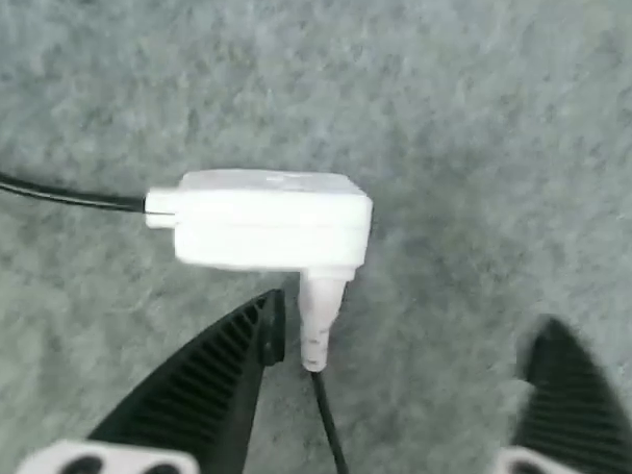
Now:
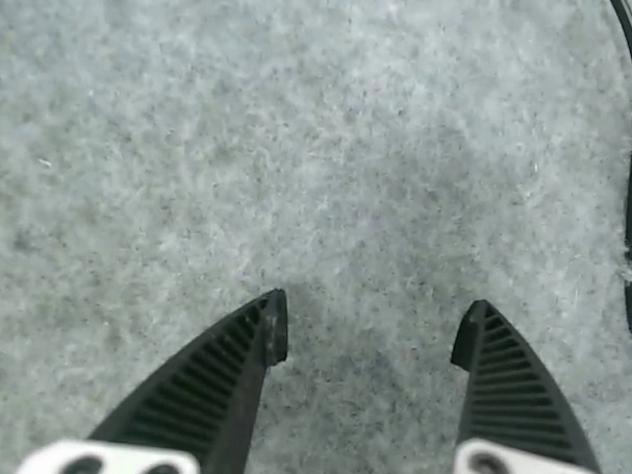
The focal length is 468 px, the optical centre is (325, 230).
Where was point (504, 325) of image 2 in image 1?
on the gripper
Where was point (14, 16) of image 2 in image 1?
out of view
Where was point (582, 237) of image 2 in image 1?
out of view
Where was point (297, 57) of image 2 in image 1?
out of view
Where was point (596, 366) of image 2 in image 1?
out of view
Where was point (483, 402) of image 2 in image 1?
on the gripper
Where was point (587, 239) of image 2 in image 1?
out of view
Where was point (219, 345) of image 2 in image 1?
on the gripper
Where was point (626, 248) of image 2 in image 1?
out of view
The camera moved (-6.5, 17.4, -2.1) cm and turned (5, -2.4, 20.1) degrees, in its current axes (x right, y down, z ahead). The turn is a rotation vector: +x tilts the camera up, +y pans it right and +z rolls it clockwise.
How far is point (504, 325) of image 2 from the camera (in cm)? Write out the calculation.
Same point in image 1: it moves with the camera, so can't triangulate
Estimated depth: about 11.4 cm
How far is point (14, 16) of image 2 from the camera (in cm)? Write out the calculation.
Same point in image 1: out of view, so can't triangulate
Estimated depth: about 11.7 cm
